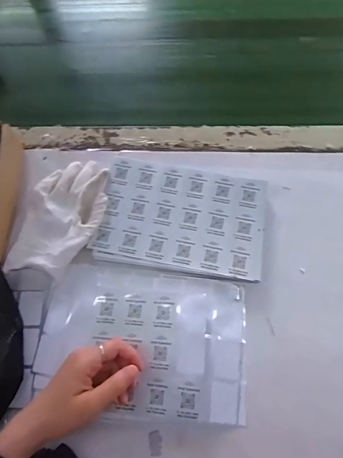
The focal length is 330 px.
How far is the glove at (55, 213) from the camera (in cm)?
42.5
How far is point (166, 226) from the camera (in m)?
0.42
